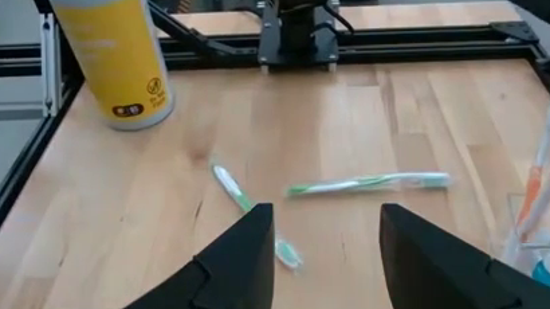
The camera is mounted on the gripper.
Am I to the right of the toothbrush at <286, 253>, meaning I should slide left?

Yes

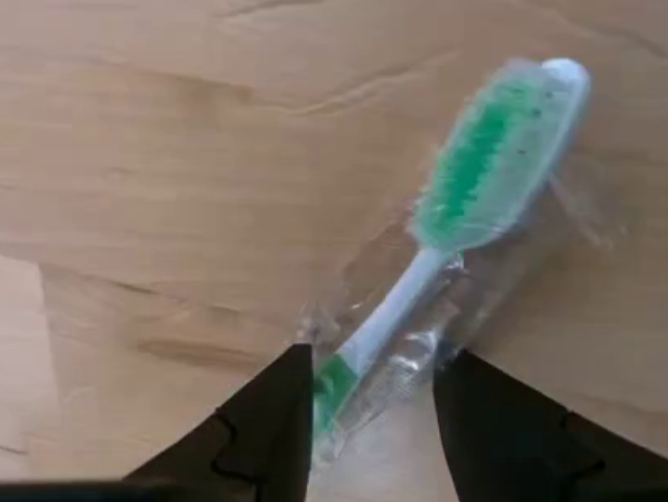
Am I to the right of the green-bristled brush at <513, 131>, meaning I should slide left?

No

